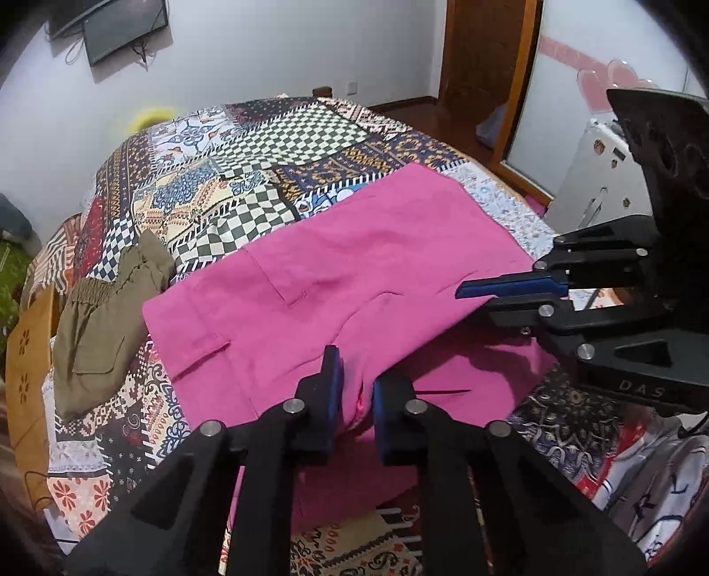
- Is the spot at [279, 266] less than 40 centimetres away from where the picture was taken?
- Yes.
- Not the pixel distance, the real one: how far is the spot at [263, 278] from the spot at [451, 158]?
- 34.2 centimetres.
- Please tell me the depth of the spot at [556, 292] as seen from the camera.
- 10.5 centimetres.
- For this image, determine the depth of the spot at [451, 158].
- 36.9 centimetres.
